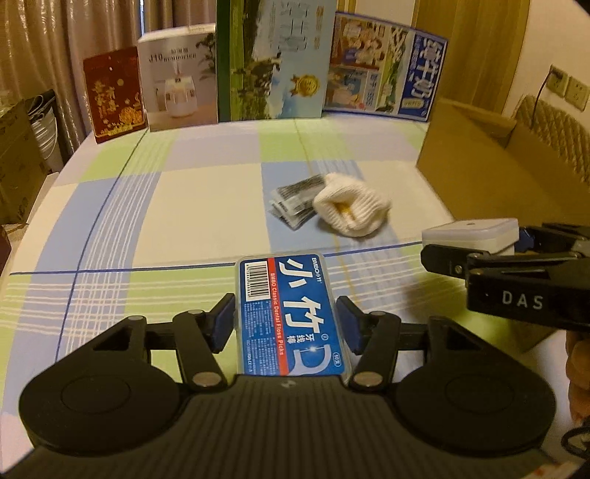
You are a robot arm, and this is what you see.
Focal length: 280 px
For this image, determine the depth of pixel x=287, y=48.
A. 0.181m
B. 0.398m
B
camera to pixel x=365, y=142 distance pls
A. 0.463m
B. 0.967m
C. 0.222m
A
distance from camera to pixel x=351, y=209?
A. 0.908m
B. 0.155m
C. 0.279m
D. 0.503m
C
